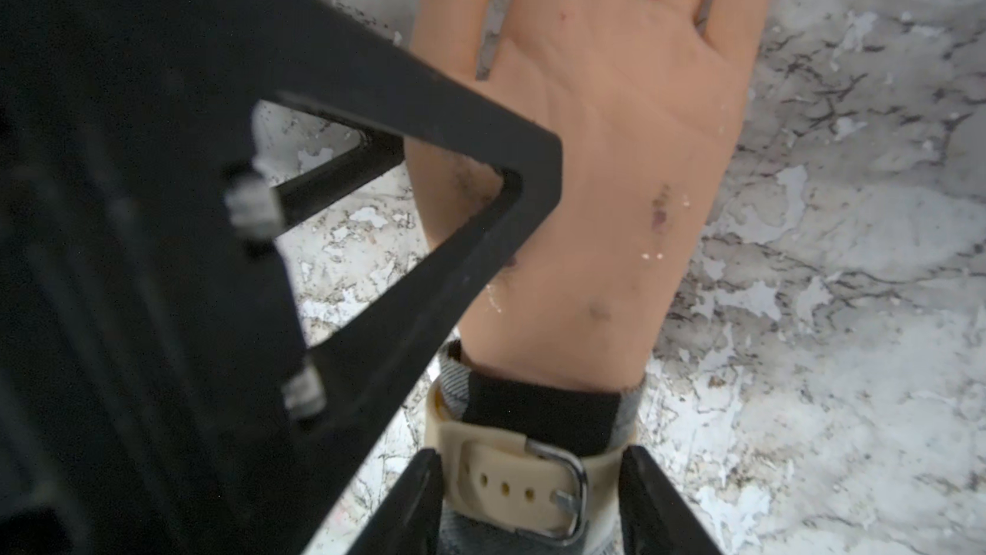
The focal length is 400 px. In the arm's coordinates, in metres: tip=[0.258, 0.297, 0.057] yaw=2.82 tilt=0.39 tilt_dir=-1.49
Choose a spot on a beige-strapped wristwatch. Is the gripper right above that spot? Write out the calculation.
Beige-strapped wristwatch: pixel (507, 488)
Spot straight below the gripper: (523, 474)
Offset right in the image ≈ -0.003 m
Offset up in the image ≈ 0.000 m
Image right, in the arm's axes = (cos(yaw), sin(yaw)) = (cos(2.82), sin(2.82)) = (-0.949, 0.316)
Image up, in the arm's axes = (-sin(yaw), cos(yaw)) = (-0.316, -0.949)
Move = offset right × image right + offset up × image up = -0.003 × (-0.949, 0.316) + 0.000 × (-0.316, -0.949) = (0.003, -0.001) m
Goal = tip + move = (0.258, 0.297) + (0.003, -0.001) = (0.261, 0.296) m
Length of the move = √(0.003² + (-0.001)²) = 0.003 m
Lined up (within 0.02 m)? 0.003 < 0.02, so yes
